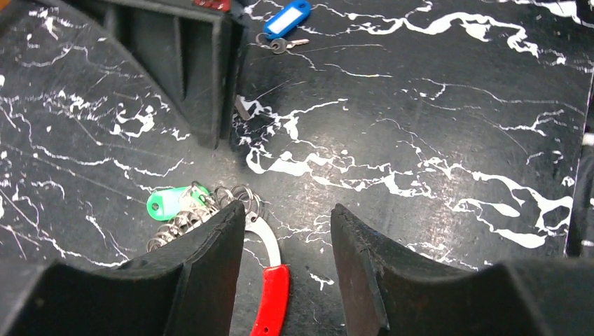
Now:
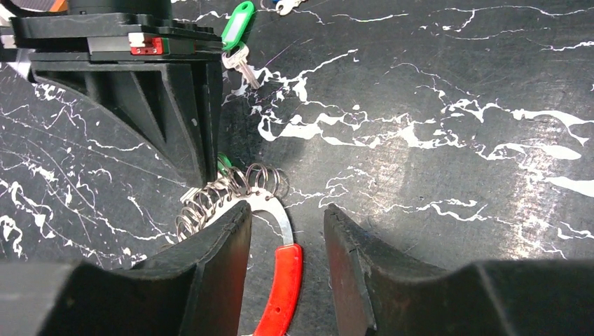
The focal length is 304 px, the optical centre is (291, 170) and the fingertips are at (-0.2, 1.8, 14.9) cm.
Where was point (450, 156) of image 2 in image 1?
[424, 205]
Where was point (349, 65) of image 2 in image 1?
[338, 112]
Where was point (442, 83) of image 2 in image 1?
[419, 141]
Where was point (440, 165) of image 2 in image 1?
[415, 212]
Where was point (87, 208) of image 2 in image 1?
[27, 225]
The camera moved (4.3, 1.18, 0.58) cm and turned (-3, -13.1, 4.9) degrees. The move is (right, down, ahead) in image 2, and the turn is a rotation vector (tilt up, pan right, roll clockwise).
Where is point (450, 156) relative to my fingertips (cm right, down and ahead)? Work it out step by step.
Same point in image 1: (424, 205)
Lens distortion: small
Without the rotation = (424, 205) rotated by (3, 13.1, -4.9) degrees = (519, 176)
Disparity in x = 519 - 450 = 69 px
Pixels from centre = 519 - 291 = 228 px
Depth = (focal length × move right - pixels from centre × move ahead) / disparity = (304 × 4.3 - 228 × 0.58) / 69 = (1307.2 - 132.24) / 69 = 1174.96 / 69 = 17.0 cm
Right of the camera = (x - centre x) × depth / focal length = (450 - 291) × 17.0 / 304 = 8.9 cm
Down from the camera = (y - centre y) × depth / focal length = (156 - 170) × 17.0 / 304 = -0.8 cm
Offset = (right, down, depth) - fingertips = (8.9, -0.8, 17.0) - (-0.2, 1.8, 14.9) = (9.1, -2.6, 2.1) cm
Would the fingertips close on that exact spot? no
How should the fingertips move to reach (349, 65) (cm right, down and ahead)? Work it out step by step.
Same point in image 1: (338, 112)
Lens distortion: small
Without the rotation = (338, 112) rotated by (3, 13.1, -4.9) degrees = (408, 84)
Disparity in x = 408 - 349 = 59 px
Pixels from centre = 408 - 291 = 117 px
Depth = (focal length × move right - pixels from centre × move ahead) / disparity = (304 × 4.3 - 117 × 0.58) / 59 = (1307.2 - 67.86) / 59 = 1239.34 / 59 = 21.0 cm
Right of the camera = (x - centre x) × depth / focal length = (349 - 291) × 21.0 / 304 = 4.0 cm
Down from the camera = (y - centre y) × depth / focal length = (65 - 170) × 21.0 / 304 = -7.3 cm
Offset = (right, down, depth) - fingertips = (4.0, -7.3, 21.0) - (-0.2, 1.8, 14.9) = (4.2, -9.1, 6.1) cm
Would the fingertips close on that exact spot? no
